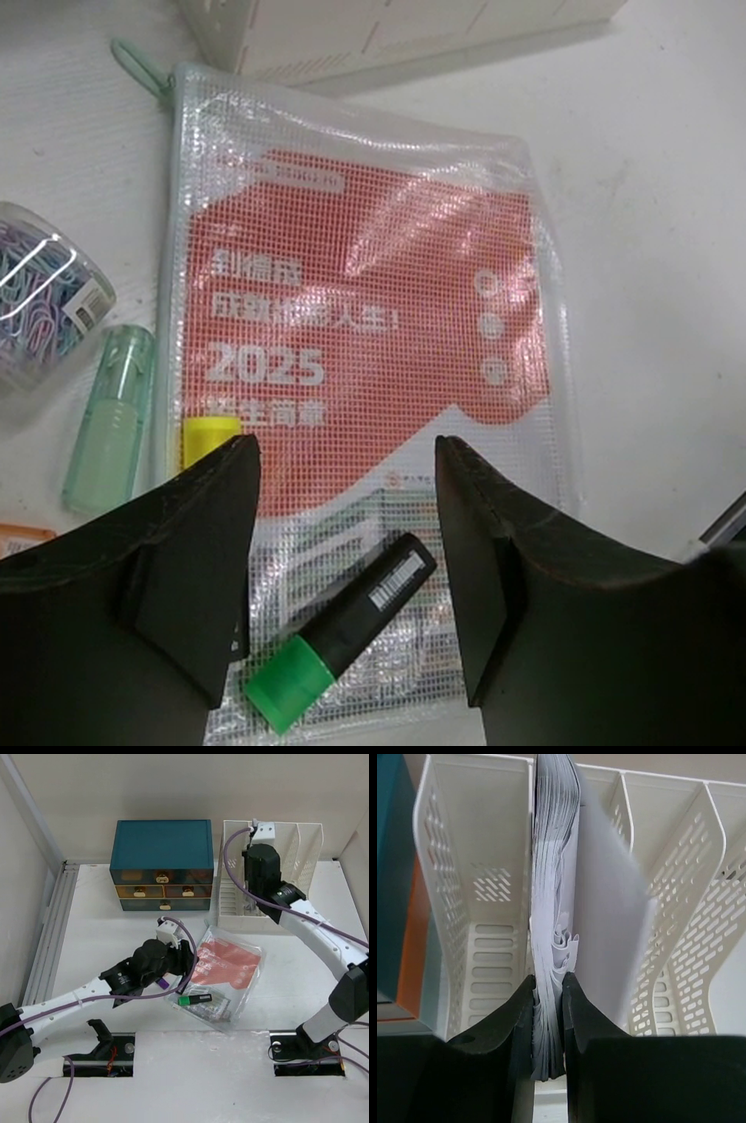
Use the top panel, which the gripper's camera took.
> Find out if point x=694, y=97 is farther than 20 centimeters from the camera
Yes.
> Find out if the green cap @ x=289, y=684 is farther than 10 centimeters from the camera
Yes.
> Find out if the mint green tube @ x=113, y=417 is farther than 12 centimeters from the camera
Yes.
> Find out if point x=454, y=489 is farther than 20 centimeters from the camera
No.
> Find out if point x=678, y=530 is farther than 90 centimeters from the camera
No.
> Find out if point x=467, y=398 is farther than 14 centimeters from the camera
Yes.
